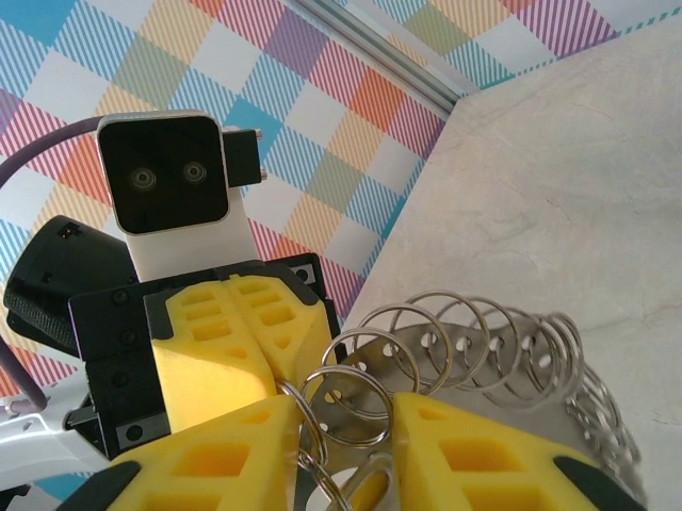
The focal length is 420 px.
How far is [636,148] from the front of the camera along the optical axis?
379 mm

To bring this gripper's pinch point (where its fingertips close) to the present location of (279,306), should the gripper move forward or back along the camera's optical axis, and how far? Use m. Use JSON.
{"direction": "forward", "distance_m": 0.035}

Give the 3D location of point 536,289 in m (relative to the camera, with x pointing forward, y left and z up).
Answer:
(0.405, -0.195, -0.031)

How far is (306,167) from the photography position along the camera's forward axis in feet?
2.475

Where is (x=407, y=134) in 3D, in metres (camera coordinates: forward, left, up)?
(0.808, -0.138, 0.237)

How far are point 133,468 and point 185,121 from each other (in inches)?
4.74

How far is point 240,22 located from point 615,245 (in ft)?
2.113

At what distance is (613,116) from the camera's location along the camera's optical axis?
1.379 feet

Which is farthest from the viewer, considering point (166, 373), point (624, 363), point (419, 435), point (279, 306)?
point (624, 363)

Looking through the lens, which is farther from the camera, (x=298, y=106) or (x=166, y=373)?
(x=298, y=106)

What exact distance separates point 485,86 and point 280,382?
752 mm

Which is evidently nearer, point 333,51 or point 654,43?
point 654,43

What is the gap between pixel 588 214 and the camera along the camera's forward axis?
0.391 metres

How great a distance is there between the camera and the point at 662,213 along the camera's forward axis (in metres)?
0.330

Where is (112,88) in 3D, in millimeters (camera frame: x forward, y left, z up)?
(646, 348, 262)

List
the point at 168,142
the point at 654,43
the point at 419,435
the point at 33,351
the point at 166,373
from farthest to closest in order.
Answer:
the point at 33,351 → the point at 654,43 → the point at 168,142 → the point at 166,373 → the point at 419,435

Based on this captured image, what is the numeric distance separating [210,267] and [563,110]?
0.485 meters

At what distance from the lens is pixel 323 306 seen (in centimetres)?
12.8

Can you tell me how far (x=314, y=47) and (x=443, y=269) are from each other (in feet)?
1.515

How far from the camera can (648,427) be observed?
0.271 metres

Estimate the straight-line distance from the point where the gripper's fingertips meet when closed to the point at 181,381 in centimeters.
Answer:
4.3

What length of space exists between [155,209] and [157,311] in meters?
0.045

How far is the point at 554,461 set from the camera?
6.2 centimetres

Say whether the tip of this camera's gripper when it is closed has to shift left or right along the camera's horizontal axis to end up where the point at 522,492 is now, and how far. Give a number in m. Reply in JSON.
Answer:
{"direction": "right", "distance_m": 0.024}

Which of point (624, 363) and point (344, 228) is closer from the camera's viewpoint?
point (624, 363)

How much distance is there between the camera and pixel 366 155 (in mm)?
787

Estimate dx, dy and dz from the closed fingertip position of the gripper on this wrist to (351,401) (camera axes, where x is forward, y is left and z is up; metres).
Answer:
(0.018, -0.003, -0.003)
